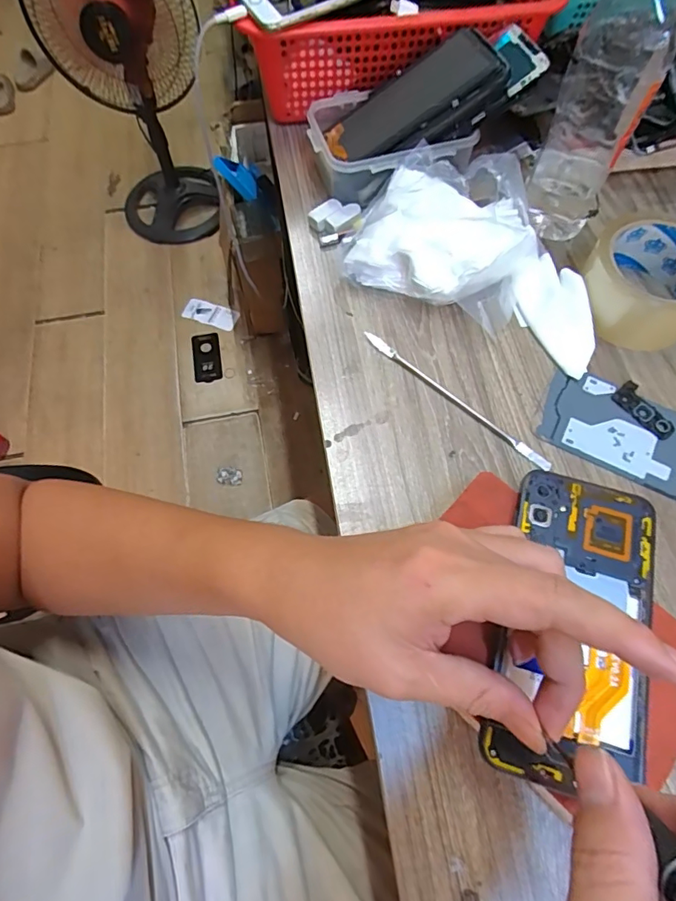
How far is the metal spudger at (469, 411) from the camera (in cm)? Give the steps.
Edges: (364, 333), (551, 470)
True size: about 17.4 cm
Apparent size = sqrt((551 - 364)^2 + (470 - 333)^2) = 232 px
Focal length: about 480 px
Distance = focal length * true size / apparent size = 480 * 17.4 / 232 = 36.0 cm
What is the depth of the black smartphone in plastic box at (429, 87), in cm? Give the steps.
Edges: (338, 160), (493, 48)
True size: about 16.3 cm
Apparent size = sqrt((493 - 338)^2 + (160 - 48)^2) = 191 px
Distance = focal length * true size / apparent size = 480 * 16.3 / 191 = 41.0 cm
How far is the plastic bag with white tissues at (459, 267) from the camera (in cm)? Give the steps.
Edges: (350, 240), (595, 347)
True size: about 21.8 cm
Apparent size = sqrt((595 - 350)^2 + (347 - 240)^2) = 267 px
Distance = focal length * true size / apparent size = 480 * 21.8 / 267 = 39.2 cm
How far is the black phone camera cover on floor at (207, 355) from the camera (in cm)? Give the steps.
Edges: (204, 334), (209, 383)
True size: about 13.0 cm
Apparent size = sqrt((209 - 204)^2 + (383 - 334)^2) = 49 px
Distance = focal length * true size / apparent size = 480 * 13.0 / 49 = 127.3 cm
